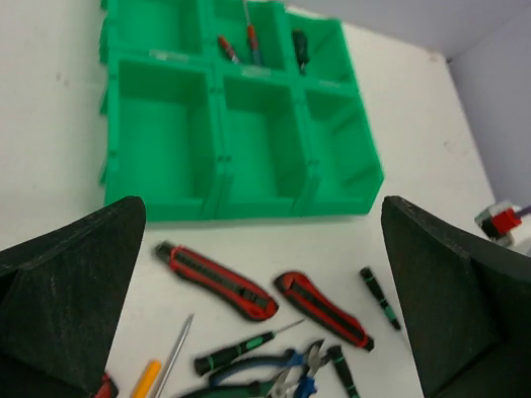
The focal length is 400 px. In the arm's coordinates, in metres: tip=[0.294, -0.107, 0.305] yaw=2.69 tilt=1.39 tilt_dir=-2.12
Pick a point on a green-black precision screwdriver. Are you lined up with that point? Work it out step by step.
Green-black precision screwdriver: pixel (224, 356)
Where the gripper would land if lowered straight down: (120, 302)
Offset right in the image ≈ 0.111 m
Offset up in the image ≈ -0.048 m
Image right, in the arm's axes = (cos(yaw), sin(yaw)) = (cos(2.69), sin(2.69)) = (-0.900, 0.436)
Image up, in the arm's axes = (-sin(yaw), cos(yaw)) = (-0.436, -0.900)
Move = offset right × image right + offset up × image up = 0.111 × (-0.900, 0.436) + (-0.048) × (-0.436, -0.900) = (-0.079, 0.092) m
Goal = tip + move = (0.294, -0.107) + (-0.079, 0.092) = (0.215, -0.015) m
Distance to move = √((-0.079)² + 0.092²) = 0.121 m
Lined up (within 0.02 m)? 0.121 ≥ 0.02, so no
